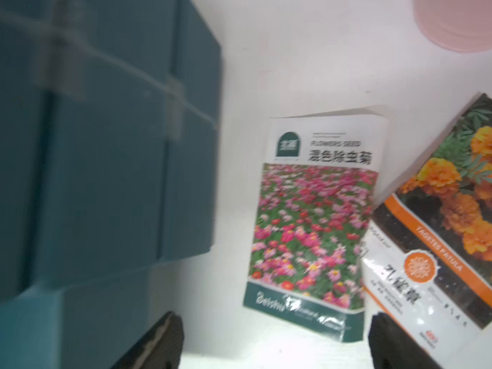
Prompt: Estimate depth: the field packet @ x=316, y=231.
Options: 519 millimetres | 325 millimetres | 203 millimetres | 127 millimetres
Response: 203 millimetres

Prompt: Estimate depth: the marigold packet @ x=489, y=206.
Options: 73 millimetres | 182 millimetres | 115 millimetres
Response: 182 millimetres

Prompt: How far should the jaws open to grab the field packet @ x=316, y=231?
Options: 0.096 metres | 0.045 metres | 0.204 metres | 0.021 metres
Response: 0.096 metres

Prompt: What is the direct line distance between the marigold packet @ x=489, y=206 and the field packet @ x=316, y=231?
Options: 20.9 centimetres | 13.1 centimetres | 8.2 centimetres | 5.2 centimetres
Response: 13.1 centimetres

